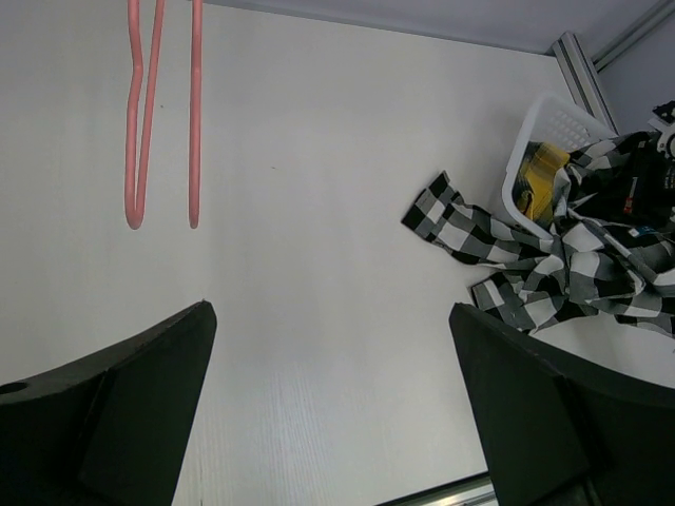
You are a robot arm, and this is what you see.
From this vantage point, how far off is the container at (524, 158)? -> It's about 57.1 centimetres away.
Estimate how far from the lens pixel (387, 393) is. -> 50.8 centimetres, roughly.
Tell me the distance between pixel (387, 393) and the container at (524, 158). -> Straight line: 37.1 centimetres.
How much distance separates the camera from pixel (190, 281)? -> 47.2 centimetres.
Need the closer of pixel (482, 43) and pixel (570, 117) to the camera. -> Pixel (570, 117) is nearer.
Is it pixel (480, 426) or pixel (357, 94) that's closer to the camera? -> Pixel (480, 426), it seems.
Taking 6 centimetres as the threshold, is pixel (161, 419) beyond it from the camera? (Y/N) -> Y
distance from pixel (570, 117) to pixel (480, 426)? -> Approximately 67.4 centimetres.
